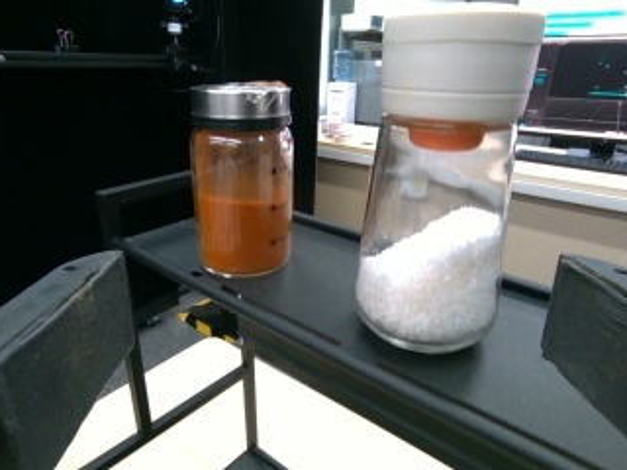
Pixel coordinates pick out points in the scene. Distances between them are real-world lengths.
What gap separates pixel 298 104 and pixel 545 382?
1349mm

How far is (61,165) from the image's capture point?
3.967 ft

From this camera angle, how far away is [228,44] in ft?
4.096

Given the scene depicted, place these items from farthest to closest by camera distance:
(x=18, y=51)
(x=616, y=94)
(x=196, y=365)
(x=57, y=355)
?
(x=616, y=94), (x=18, y=51), (x=196, y=365), (x=57, y=355)

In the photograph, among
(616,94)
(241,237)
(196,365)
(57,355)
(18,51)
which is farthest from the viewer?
(616,94)

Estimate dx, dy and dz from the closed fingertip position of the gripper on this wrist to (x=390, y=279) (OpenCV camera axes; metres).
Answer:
(0.029, 0.012, 0.072)

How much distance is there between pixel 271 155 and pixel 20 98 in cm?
117.1

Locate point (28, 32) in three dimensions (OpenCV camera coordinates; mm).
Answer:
(-730, -519, 1052)

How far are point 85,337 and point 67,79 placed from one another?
133.3cm

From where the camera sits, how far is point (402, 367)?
17.9 centimetres

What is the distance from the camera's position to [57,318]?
0.068 m

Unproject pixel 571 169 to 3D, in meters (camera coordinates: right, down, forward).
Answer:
(0.898, -0.229, 1.520)

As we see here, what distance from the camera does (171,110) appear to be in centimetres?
143.8

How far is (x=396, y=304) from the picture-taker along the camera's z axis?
18.3 cm

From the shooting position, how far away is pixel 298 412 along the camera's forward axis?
1.854 ft

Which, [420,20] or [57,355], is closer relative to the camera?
[57,355]

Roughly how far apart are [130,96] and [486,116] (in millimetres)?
1368

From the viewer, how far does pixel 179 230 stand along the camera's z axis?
309 millimetres

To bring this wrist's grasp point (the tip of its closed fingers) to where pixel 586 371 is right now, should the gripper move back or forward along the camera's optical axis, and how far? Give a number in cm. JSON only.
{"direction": "back", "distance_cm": 3.1}

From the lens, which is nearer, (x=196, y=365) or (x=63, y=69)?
(x=196, y=365)

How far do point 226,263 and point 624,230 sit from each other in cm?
146.9

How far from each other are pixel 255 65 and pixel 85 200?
676 millimetres

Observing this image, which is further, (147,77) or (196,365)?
(147,77)

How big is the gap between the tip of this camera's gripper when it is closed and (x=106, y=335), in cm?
5.6

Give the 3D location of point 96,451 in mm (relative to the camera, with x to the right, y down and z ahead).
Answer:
(-260, 260, 497)

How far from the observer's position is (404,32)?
0.163m

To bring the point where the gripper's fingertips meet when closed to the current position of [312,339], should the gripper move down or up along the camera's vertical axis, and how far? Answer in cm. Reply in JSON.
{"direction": "down", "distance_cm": 4.0}
